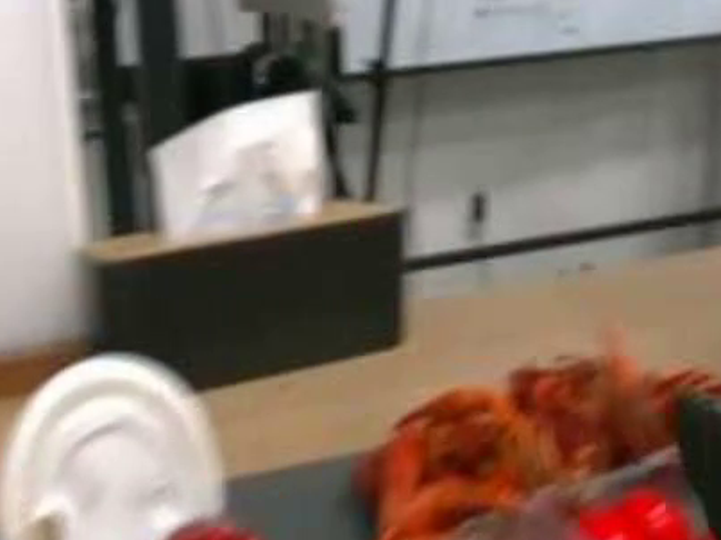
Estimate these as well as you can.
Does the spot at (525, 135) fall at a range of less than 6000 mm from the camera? yep
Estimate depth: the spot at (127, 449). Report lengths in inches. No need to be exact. 13 in
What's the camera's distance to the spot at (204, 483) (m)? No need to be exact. 0.34 m
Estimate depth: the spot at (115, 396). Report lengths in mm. 332 mm
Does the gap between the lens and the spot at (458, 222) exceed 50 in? yep
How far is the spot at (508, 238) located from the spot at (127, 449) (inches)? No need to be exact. 113 in
